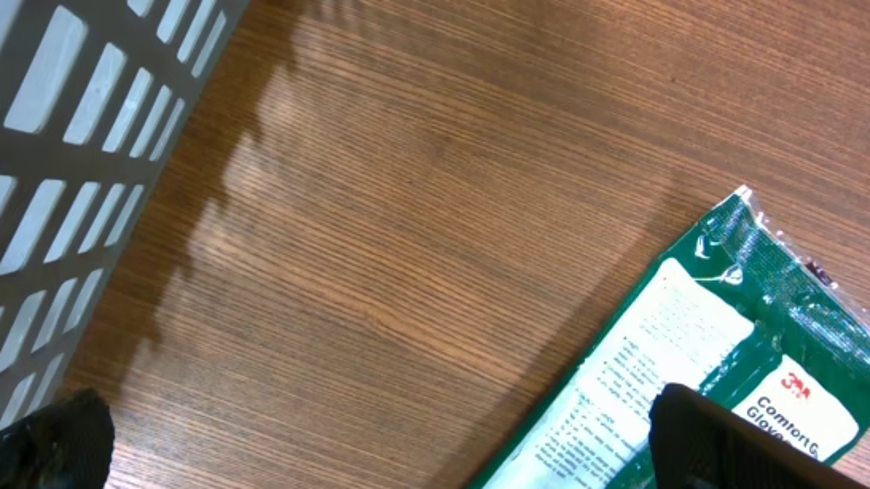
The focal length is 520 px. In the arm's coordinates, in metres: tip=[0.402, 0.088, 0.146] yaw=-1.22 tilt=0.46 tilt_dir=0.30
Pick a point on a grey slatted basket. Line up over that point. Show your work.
Grey slatted basket: pixel (47, 46)
Spot straight below the gripper: (371, 305)
Gap right in the image ≈ -0.067 m
Gap up in the image ≈ 0.070 m
Image right, in the arm's axes = (cos(yaw), sin(yaw)) = (cos(-1.22), sin(-1.22)) = (0.344, -0.939)
Image up, in the arm's axes = (-sin(yaw), cos(yaw)) = (0.939, 0.344)
Move = gap right × image right + gap up × image up = -0.067 × (0.344, -0.939) + 0.070 × (0.939, 0.344) = (0.043, 0.087) m
New position = tip + move = (0.402, 0.088) + (0.043, 0.087) = (0.445, 0.175) m
Length of the move = √(0.043² + 0.087²) = 0.097 m
Already lined up (within 0.02 m)? 0.097 ≥ 0.02, so no
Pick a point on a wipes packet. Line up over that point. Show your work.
Wipes packet: pixel (736, 325)
Spot straight below the gripper: (371, 305)
Gap right in the image ≈ 0.176 m
Gap up in the image ≈ -0.008 m
Image right, in the arm's axes = (cos(yaw), sin(yaw)) = (cos(-1.22), sin(-1.22)) = (0.344, -0.939)
Image up, in the arm's axes = (-sin(yaw), cos(yaw)) = (0.939, 0.344)
Move = gap right × image right + gap up × image up = 0.176 × (0.344, -0.939) + (-0.008) × (0.939, 0.344) = (0.053, -0.168) m
New position = tip + move = (0.402, 0.088) + (0.053, -0.168) = (0.455, -0.080) m
Length of the move = √(0.053² + (-0.168)²) = 0.176 m
Already lined up (within 0.02 m)? 0.176 ≥ 0.02, so no
